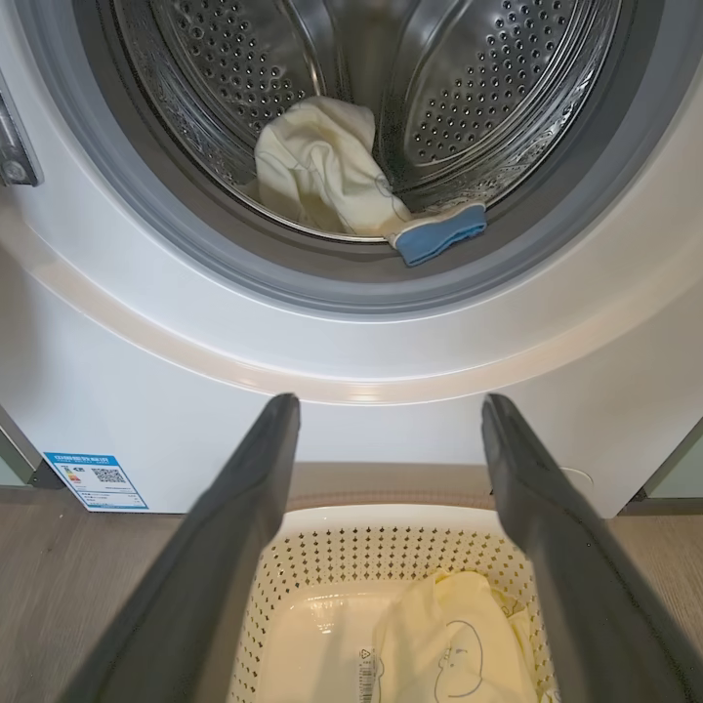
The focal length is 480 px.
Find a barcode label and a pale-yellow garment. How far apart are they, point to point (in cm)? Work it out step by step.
Barcode label: pixel (363, 655), depth ~ 46.1 cm
Pale-yellow garment: pixel (450, 631), depth ~ 43.0 cm
Difference across the image ~ 9.1 cm
Depth difference = 46.1 - 43.0 = 3.1 cm
Distance = sqrt(difference across the image**2 + depth difference**2) = sqrt(9.1**2 + 3.1**2) = 9.6 cm
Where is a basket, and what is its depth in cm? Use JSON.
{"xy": [346, 555], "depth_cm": 47.4}
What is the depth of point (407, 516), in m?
0.437
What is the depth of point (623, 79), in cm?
24.8
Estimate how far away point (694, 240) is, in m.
0.295
